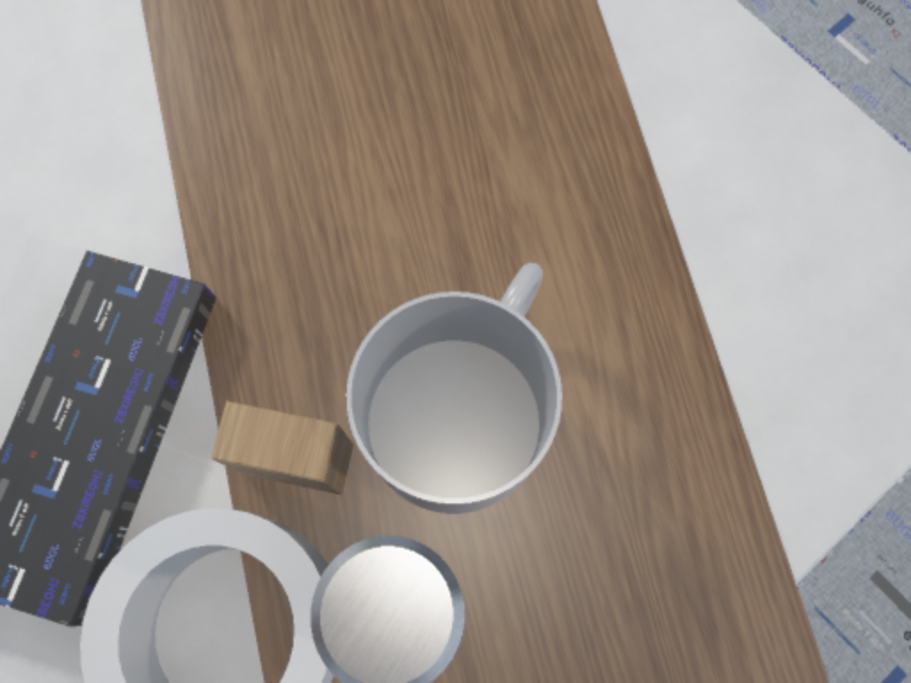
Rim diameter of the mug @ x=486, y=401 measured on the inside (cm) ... 8.8
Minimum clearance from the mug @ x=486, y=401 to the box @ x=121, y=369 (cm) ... 9.5
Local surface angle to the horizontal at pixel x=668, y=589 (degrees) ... 0
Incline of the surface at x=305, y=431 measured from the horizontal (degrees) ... 0
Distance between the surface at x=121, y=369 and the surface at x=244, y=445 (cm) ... 9.4
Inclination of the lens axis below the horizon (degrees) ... 75
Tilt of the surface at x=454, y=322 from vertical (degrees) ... 1
